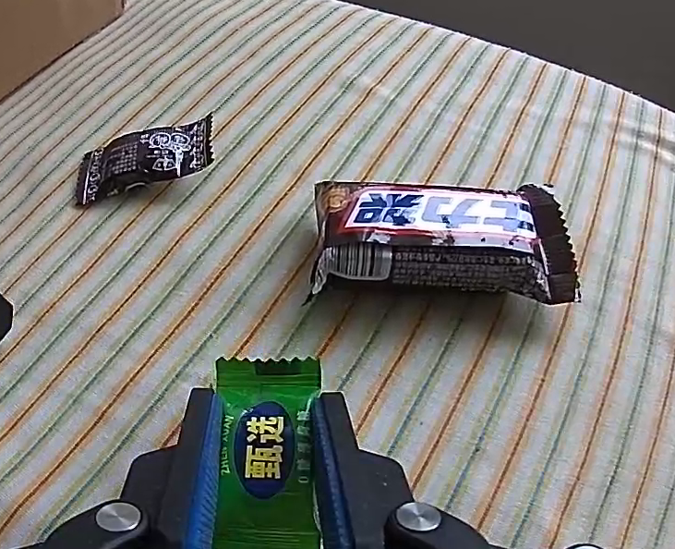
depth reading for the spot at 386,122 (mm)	203
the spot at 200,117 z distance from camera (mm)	204
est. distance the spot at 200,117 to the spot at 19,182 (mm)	73
